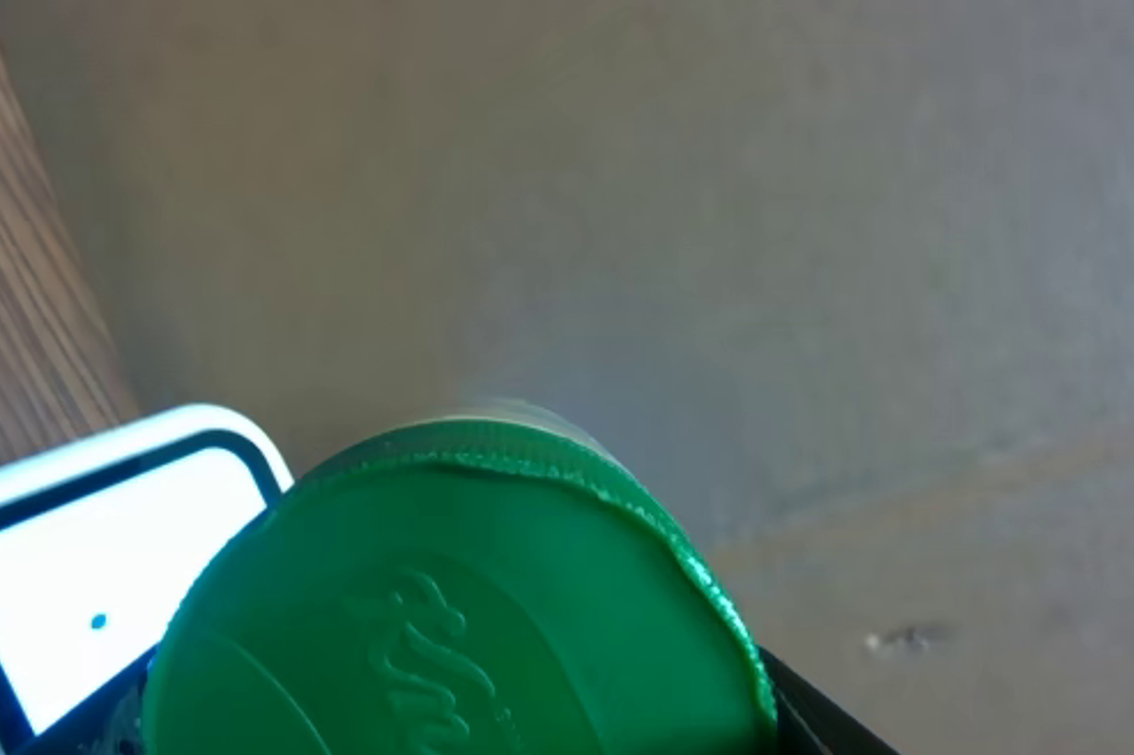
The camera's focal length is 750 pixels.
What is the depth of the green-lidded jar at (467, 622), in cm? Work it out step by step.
Physical size ≈ 5.4 cm
Edges: (173, 622), (739, 622)
Size in pixels = 739 − 173 = 566 px
Depth = focal length × physical size / size in pixels = 750 × 5.4 / 566 = 7.2 cm
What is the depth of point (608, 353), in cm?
23.8
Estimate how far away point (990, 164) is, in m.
0.192
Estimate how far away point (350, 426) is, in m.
0.280
